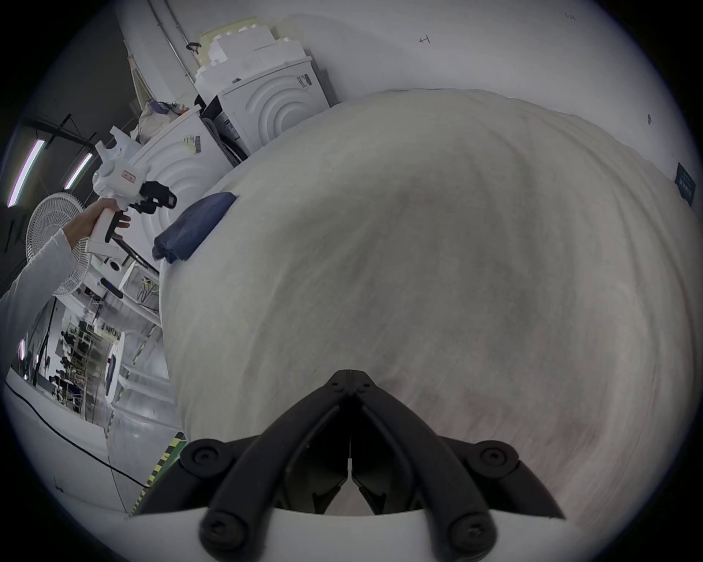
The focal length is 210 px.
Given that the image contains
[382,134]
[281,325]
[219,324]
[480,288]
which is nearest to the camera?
[480,288]

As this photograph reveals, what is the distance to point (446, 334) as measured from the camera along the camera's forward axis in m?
0.117

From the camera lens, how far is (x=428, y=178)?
0.667ft

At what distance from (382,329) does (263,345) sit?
0.098 meters

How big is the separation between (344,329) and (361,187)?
0.170 m

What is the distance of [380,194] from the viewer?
0.212 meters

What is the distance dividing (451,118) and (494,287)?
39.1 centimetres

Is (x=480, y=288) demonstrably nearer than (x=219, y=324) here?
Yes

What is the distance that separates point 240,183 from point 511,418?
0.615 m

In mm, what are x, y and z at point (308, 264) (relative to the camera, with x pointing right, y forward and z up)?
(-40, 190, 16)

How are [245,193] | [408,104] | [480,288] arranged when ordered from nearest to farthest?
[480,288] < [245,193] < [408,104]

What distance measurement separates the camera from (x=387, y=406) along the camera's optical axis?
6.9 centimetres

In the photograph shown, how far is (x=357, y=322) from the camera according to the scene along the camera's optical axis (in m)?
0.142

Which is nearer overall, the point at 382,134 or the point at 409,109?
the point at 382,134

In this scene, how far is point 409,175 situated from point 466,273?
5.77 inches

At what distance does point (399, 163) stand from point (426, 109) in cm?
31.0

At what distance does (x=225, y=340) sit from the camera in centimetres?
17.4

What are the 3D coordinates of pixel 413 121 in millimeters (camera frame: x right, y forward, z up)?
(125, 328, 323)

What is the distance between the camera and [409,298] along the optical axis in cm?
13.8

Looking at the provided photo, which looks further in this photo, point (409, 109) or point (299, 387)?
point (409, 109)

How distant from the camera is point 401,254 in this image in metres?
0.160

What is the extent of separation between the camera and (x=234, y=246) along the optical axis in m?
0.264

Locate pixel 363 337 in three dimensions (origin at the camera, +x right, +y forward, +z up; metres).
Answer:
(0.007, 0.134, -0.037)
